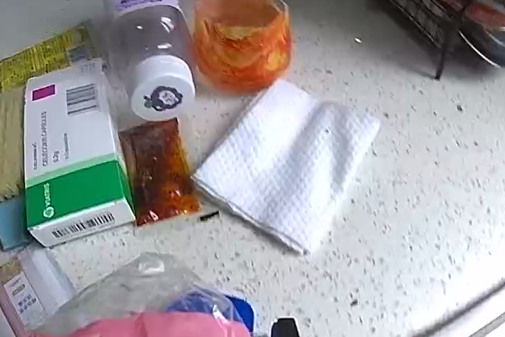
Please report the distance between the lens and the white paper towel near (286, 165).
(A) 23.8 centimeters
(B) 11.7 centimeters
A
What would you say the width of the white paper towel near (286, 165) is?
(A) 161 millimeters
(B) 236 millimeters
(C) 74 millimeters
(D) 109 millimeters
C
